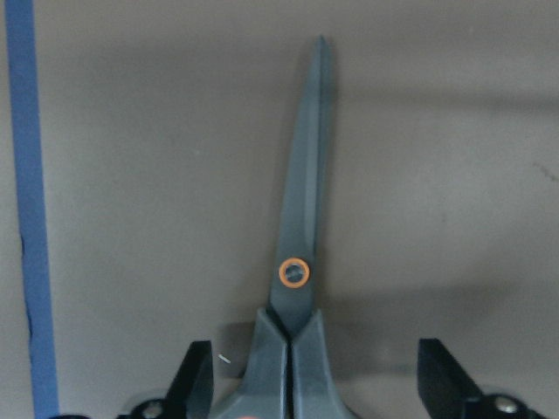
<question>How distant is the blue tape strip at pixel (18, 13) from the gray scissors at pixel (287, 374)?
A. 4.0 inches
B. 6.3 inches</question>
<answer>B</answer>
